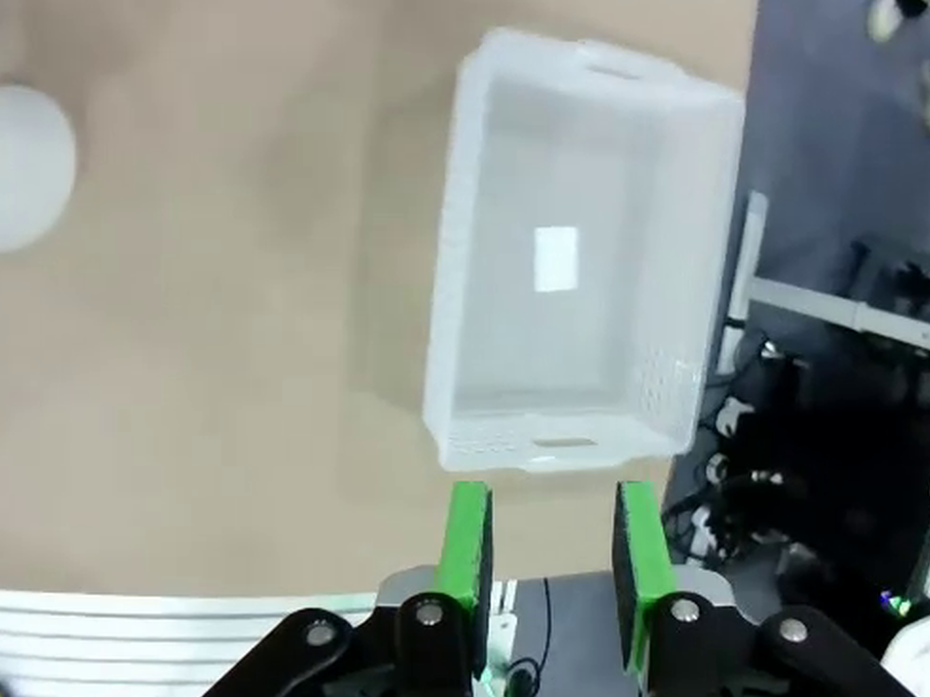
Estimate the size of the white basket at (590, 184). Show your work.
Physical size ≈ 29.7 cm
Edges: (550, 470), (608, 46)
Apparent size = √((608 − 550)² + (470 − 46)²) = 428 px
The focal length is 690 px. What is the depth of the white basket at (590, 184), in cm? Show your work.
Distance = focal length × physical size / apparent size = 690 × 29.7 / 428 = 47.9 cm
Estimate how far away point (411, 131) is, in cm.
45.6
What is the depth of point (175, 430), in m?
0.429
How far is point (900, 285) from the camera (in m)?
2.080
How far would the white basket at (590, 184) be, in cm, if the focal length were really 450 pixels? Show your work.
Distance = focal length × physical size / apparent size = 450 × 29.7 / 428 = 31.2 cm
